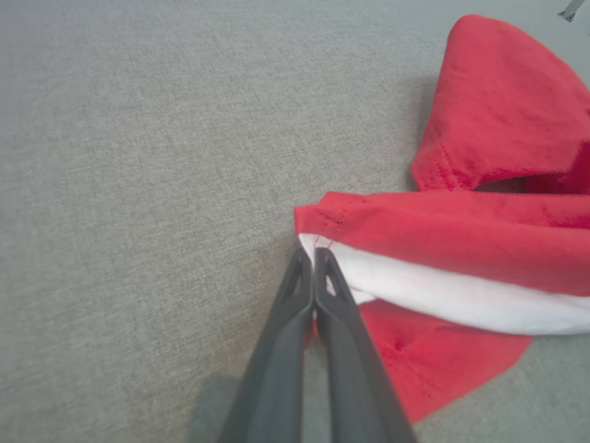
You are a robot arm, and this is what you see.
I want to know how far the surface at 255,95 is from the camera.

18.1 centimeters

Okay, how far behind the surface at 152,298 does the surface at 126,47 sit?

7.3 centimeters

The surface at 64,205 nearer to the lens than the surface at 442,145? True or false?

true

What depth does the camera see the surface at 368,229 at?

11.2 centimeters

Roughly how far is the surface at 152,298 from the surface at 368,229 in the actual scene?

8.4 centimeters

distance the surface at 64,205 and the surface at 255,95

11.1 centimeters

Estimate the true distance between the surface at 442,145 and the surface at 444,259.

6.8 centimeters

